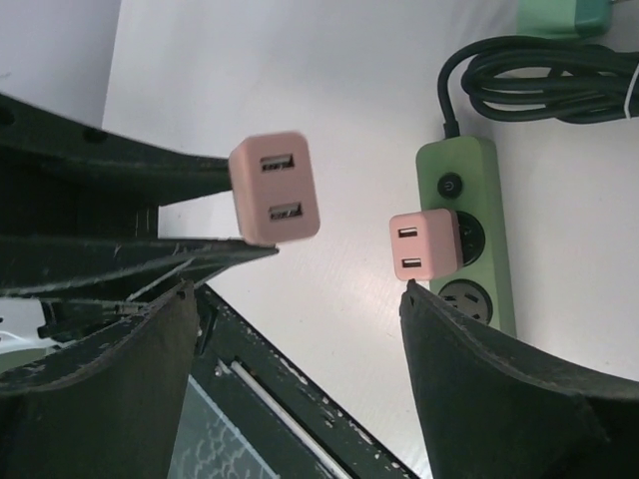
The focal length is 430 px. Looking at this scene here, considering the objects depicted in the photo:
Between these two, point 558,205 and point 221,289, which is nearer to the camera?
point 558,205

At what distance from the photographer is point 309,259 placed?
399mm

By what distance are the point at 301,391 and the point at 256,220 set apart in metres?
0.308

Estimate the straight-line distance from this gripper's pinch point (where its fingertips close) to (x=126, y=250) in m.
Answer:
0.076

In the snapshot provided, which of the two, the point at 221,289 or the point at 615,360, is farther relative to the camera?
the point at 221,289

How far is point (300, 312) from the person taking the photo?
1.350 ft

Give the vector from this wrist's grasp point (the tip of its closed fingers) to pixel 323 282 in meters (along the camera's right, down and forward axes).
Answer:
(0.011, 0.022, 0.242)

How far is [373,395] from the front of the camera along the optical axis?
36.8 centimetres

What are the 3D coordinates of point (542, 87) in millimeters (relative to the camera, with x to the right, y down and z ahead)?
(125, -85, 244)

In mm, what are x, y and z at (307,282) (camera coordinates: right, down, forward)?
(-12, 41, 404)

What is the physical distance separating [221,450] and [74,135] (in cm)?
44.2

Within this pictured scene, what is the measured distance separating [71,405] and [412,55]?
12.69 inches

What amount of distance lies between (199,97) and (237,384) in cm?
32.3

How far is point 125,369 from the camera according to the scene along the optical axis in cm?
8.4

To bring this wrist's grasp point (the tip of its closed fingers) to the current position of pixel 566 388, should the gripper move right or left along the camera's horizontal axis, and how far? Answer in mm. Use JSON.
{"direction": "right", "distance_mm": 44}

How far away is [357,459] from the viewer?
0.381 metres

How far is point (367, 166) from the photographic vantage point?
35.2 cm

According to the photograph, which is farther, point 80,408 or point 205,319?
point 205,319

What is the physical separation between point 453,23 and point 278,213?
0.751 feet

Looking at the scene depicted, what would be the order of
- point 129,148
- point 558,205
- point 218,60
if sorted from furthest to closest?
1. point 218,60
2. point 558,205
3. point 129,148

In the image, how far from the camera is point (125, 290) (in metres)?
0.196

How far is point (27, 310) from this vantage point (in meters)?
0.405

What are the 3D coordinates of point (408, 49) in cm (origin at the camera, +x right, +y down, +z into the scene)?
(6.6, -14.2, 32.2)

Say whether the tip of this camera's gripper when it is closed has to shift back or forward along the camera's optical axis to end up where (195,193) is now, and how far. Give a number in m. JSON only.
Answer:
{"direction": "forward", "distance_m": 0.064}

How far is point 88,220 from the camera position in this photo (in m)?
0.196

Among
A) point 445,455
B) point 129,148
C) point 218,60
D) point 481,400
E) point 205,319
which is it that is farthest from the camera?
point 205,319

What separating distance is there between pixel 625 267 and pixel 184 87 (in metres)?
0.455
